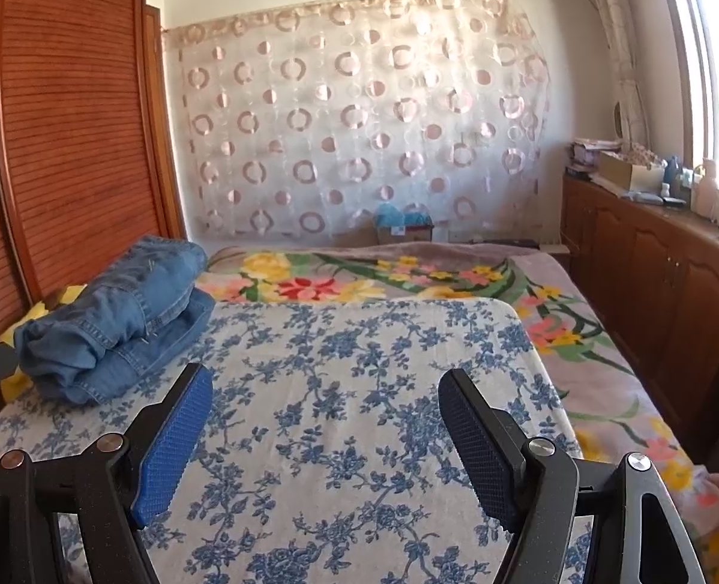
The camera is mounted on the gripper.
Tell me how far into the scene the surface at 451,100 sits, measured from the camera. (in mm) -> 1835 millimeters
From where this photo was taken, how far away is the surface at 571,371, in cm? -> 74.8 centimeters
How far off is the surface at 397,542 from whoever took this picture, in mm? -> 223 millimeters
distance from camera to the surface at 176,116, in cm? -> 198.5 centimeters
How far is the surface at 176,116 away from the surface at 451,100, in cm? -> 171.1 centimeters
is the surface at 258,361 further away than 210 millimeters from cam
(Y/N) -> Y
